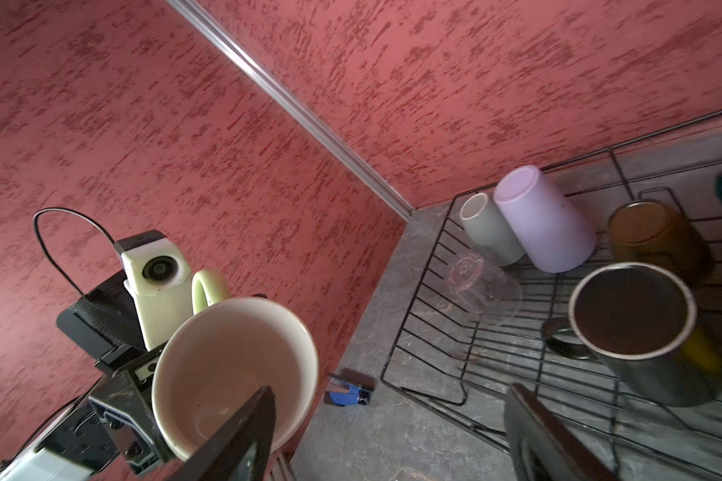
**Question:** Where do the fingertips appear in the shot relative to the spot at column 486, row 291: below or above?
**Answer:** Below

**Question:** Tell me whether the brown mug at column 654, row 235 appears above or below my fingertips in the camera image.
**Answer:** Above

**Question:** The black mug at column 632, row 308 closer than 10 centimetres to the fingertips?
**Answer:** No

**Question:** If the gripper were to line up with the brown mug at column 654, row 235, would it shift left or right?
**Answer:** Right

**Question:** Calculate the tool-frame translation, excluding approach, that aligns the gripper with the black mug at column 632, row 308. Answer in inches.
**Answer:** Right: 7.8 inches, down: 2.2 inches

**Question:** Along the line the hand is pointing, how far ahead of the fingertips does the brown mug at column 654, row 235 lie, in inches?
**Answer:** 6.4 inches

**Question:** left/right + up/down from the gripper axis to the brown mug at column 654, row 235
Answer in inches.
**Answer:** Right: 9.7 inches, down: 0.8 inches

